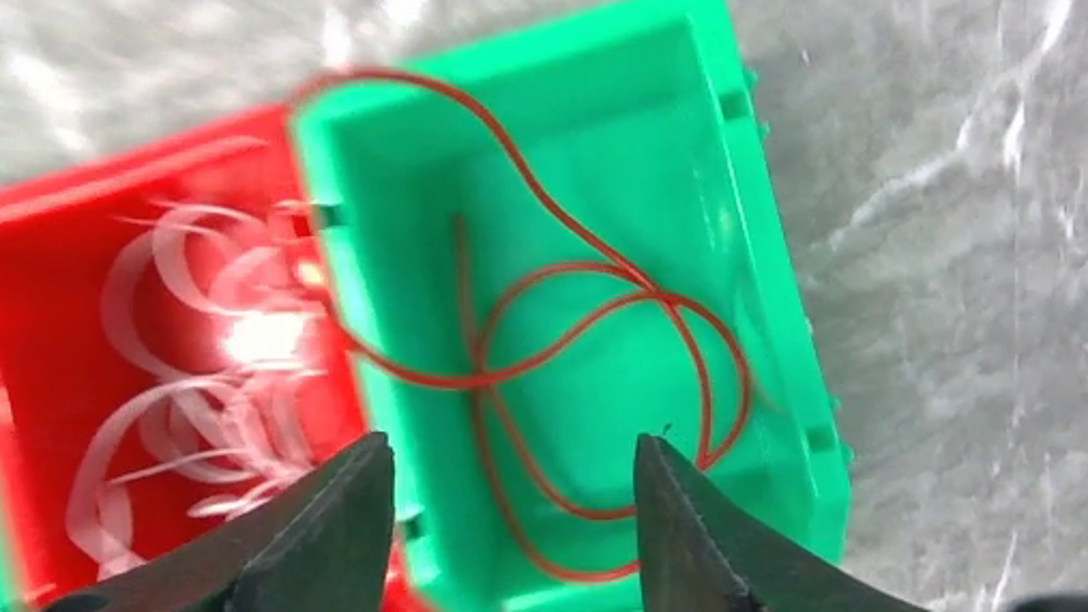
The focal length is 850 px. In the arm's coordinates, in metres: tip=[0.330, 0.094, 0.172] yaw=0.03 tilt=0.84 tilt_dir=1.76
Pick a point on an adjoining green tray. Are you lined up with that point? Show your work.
Adjoining green tray: at (623, 97)
Spot straight below the gripper: (608, 379)
Offset right in the picture: about 0.007 m
Offset up in the picture: about 0.094 m
Picture right, in the arm's axes = (cos(yaw), sin(yaw)) = (cos(0.03), sin(0.03)) = (1.000, 0.030)
Picture up, in the arm's axes = (-sin(yaw), cos(yaw)) = (-0.030, 1.000)
Move = offset right * picture right + offset up * picture up = 0.007 * (1.000, 0.030) + 0.094 * (-0.030, 1.000) = (0.004, 0.094) m
Goal = tip + move = (0.330, 0.094) + (0.004, 0.094) = (0.334, 0.188) m
Distance to move = sqrt(0.004^2 + 0.094^2) = 0.094 m
Lined up (within 0.02 m)? 0.094 >= 0.02, so no
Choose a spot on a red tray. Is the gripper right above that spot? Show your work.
Red tray: at (22, 254)
Spot straight below the gripper: (608, 379)
Offset right in the picture: about -0.178 m
Offset up in the picture: about 0.041 m
Picture right, in the arm's axes = (cos(yaw), sin(yaw)) = (cos(0.03), sin(0.03)) = (1.000, 0.030)
Picture up, in the arm's axes = (-sin(yaw), cos(yaw)) = (-0.030, 1.000)
Move = offset right * picture right + offset up * picture up = -0.178 * (1.000, 0.030) + 0.041 * (-0.030, 1.000) = (-0.179, 0.036) m
Goal = tip + move = (0.330, 0.094) + (-0.179, 0.036) = (0.151, 0.130) m
Distance to move = sqrt((-0.179)^2 + 0.036^2) = 0.183 m
Lined up (within 0.02 m)? 0.183 >= 0.02, so no
